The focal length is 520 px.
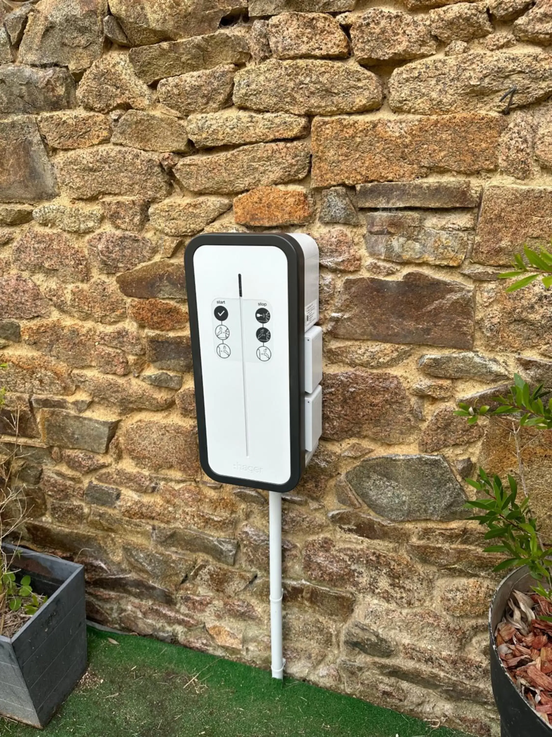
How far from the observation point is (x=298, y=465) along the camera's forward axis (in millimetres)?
1283

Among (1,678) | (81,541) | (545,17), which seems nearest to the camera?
(545,17)

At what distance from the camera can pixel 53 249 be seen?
1599mm

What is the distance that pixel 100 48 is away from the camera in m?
1.40

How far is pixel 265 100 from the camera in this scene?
1.27m

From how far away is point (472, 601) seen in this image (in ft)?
4.66

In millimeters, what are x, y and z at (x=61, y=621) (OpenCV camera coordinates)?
(-666, 783, 1605)

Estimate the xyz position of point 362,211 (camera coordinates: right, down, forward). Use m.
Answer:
(0.21, -0.39, 1.27)

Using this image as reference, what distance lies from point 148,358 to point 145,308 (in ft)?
0.50

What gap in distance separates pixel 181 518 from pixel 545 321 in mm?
1223

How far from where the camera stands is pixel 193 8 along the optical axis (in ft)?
4.19

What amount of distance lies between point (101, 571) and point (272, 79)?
66.4 inches

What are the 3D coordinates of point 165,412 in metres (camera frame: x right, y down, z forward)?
(-0.35, 0.14, 1.63)

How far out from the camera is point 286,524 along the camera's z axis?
1.58m

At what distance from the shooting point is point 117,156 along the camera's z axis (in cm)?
144

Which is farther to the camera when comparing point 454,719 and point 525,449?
point 454,719

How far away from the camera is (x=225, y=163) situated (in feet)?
4.41

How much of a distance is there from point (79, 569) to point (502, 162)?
1.69 m

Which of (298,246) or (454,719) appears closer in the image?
(298,246)

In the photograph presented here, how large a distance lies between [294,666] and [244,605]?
0.81 ft

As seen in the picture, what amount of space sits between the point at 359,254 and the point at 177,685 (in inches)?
57.5

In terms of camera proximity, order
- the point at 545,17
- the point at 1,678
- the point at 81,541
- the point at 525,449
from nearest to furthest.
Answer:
1. the point at 545,17
2. the point at 525,449
3. the point at 1,678
4. the point at 81,541

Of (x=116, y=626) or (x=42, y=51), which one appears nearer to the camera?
(x=42, y=51)
